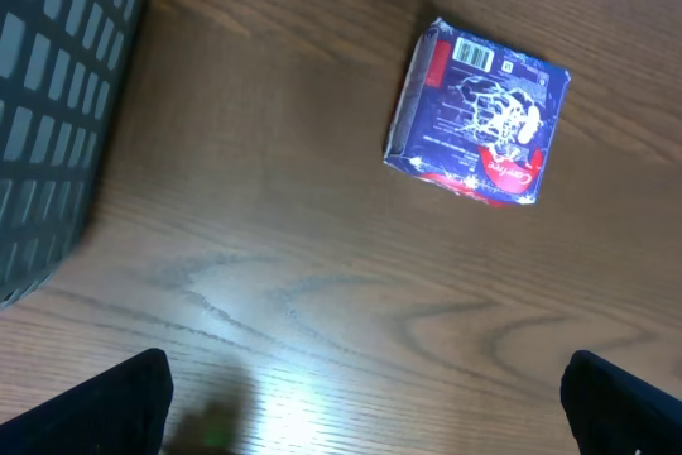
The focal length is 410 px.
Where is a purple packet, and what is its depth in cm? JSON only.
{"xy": [479, 113], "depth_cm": 32.8}
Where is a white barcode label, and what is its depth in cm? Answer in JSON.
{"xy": [471, 53], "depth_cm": 32.7}
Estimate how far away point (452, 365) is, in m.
0.403
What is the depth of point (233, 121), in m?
0.351
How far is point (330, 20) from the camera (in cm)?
36.0
